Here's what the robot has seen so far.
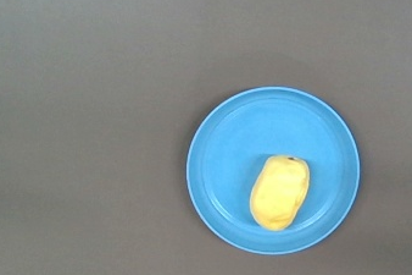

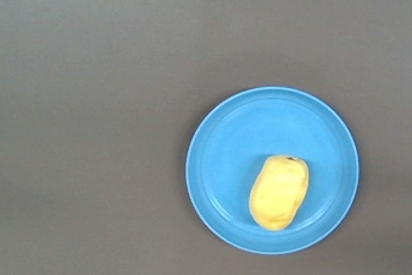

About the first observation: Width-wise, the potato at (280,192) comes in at 5.8 cm.
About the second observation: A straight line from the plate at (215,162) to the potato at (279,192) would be 8.9 cm long.
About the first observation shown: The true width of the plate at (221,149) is 20.1 cm.
